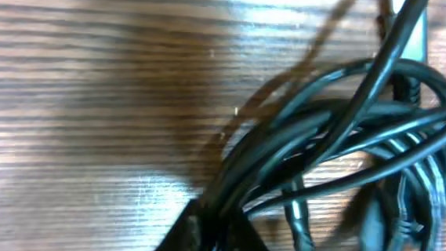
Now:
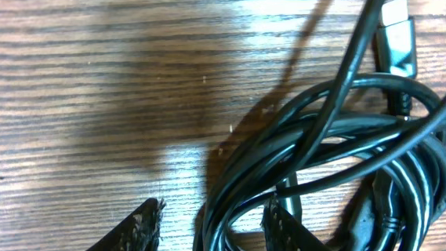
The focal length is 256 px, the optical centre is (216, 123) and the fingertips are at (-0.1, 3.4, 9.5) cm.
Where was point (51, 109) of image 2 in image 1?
[33, 72]
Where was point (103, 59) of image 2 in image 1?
[98, 19]
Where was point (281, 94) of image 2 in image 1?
[294, 77]
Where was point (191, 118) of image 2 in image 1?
[193, 96]
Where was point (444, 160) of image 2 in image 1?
out of view
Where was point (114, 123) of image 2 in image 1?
[105, 95]
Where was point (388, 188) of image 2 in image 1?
[397, 187]
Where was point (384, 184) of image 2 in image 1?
[394, 183]
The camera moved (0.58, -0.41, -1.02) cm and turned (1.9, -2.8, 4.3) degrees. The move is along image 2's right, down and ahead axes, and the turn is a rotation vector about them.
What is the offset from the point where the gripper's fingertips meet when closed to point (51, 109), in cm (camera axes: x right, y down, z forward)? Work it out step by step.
In image 1: (33, 72)
Lens distortion: small
Without the rotation = (33, 72) rotated by (-1.9, 2.8, -4.3) degrees = (49, 95)
Shift in y = 95 - 109 = -14 px
Pixels from centre = 95 - 123 = -28 px
Depth = (focal length · move down - pixels from centre · move ahead) / shift = (256 · (-0.41) - (-28) · (-1.02)) / (-14) = (-104.96 - 28.56) / (-14) = -133.52 / (-14) = 9.5 cm
Right of the camera = (x - centre x) · depth / focal length = (51 - 216) · 9.5 / 256 = -6.1 cm
Down from the camera = (y - centre y) · depth / focal length = (109 - 123) · 9.5 / 256 = -0.5 cm
Offset = (right, down, depth) - fingertips = (-6.1, -0.5, 9.5) - (-0.1, 3.4, 9.5) = (-6.0, -3.9, 0.0) cm
Between the fingers? no
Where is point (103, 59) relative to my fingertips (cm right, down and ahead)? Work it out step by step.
In image 1: (98, 19)
Lens distortion: small
Without the rotation = (98, 19) rotated by (-1.9, 2.8, -4.3) degrees = (107, 39)
Shift in y = 39 - 59 = -20 px
Pixels from centre = 39 - 123 = -84 px
Depth = (focal length · move down - pixels from centre · move ahead) / shift = (256 · (-0.41) - (-84) · (-1.02)) / (-20) = (-104.96 - 85.68) / (-20) = -190.64 / (-20) = 9.5 cm
Right of the camera = (x - centre x) · depth / focal length = (103 - 216) · 9.5 / 256 = -4.2 cm
Down from the camera = (y - centre y) · depth / focal length = (59 - 123) · 9.5 / 256 = -2.4 cm
Offset = (right, down, depth) - fingertips = (-4.2, -2.4, 9.5) - (-0.1, 3.4, 9.5) = (-4.1, -5.8, 0.0) cm
Between the fingers? no
